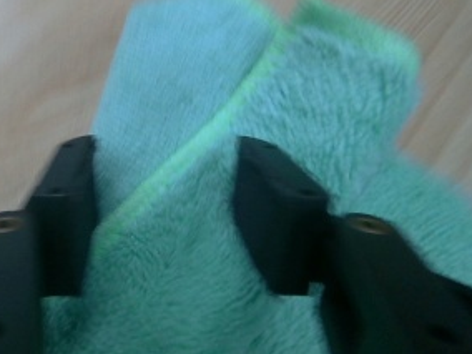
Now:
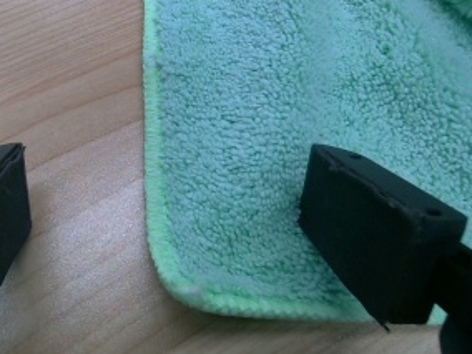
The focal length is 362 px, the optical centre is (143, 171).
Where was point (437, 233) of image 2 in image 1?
on the gripper
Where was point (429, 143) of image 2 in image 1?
out of view
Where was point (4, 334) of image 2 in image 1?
out of view
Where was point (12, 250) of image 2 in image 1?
on the gripper
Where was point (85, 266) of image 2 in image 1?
out of view
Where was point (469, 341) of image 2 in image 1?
on the gripper
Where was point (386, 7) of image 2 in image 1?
out of view
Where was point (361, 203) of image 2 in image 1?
on the gripper
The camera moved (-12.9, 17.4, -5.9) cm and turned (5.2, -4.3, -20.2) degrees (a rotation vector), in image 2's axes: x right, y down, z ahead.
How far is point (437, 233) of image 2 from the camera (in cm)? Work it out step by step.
Same point in image 1: it moves with the camera, so can't triangulate
Depth ≈ 6.0 cm
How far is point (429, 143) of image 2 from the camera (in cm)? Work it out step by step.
Same point in image 1: out of view, so can't triangulate
Depth ≈ 10.1 cm
